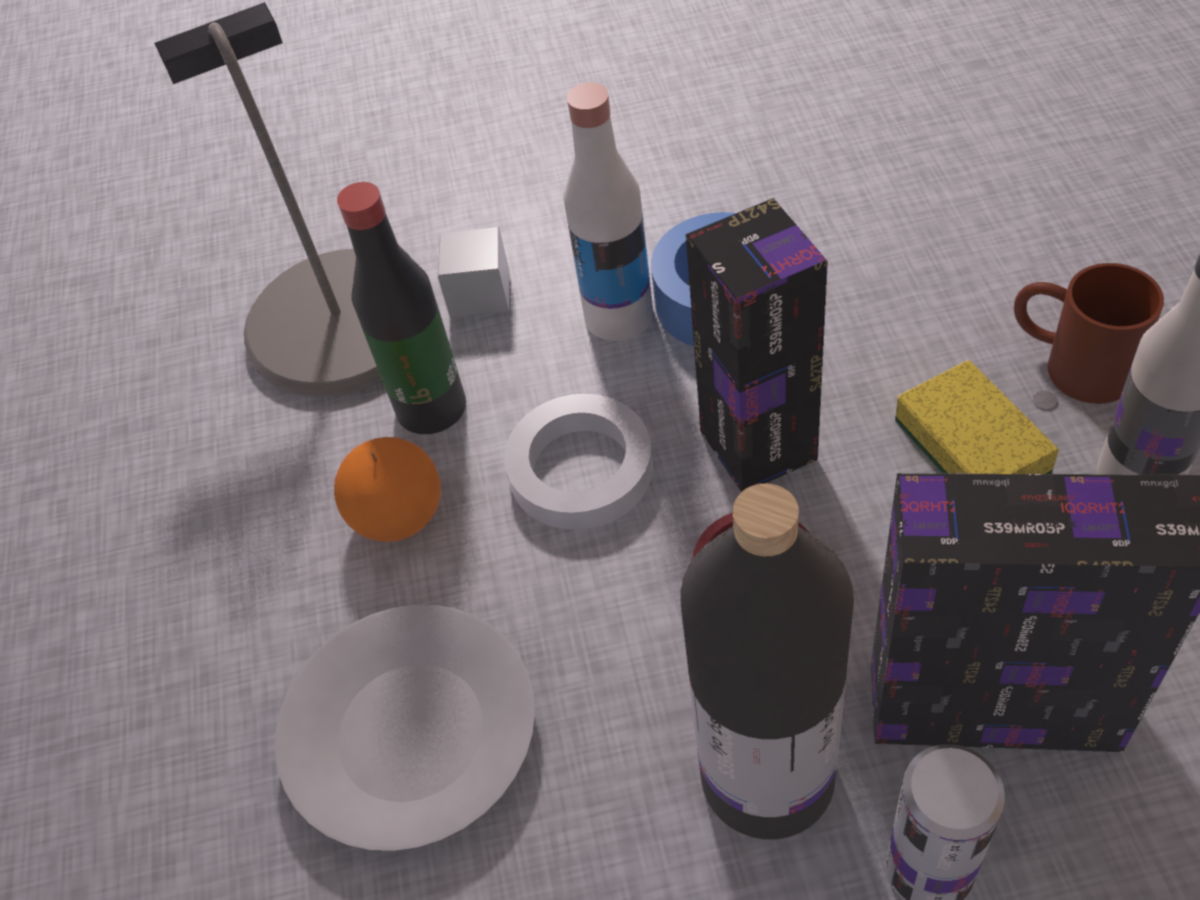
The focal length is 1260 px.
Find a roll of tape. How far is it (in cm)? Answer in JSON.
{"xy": [589, 501], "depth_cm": 94.3}
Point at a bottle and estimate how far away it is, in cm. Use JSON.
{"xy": [400, 318], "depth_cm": 92.1}
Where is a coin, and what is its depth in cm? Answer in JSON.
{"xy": [1044, 400], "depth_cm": 98.0}
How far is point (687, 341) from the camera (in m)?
1.054
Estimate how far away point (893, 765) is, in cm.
82.1
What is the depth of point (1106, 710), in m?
0.764
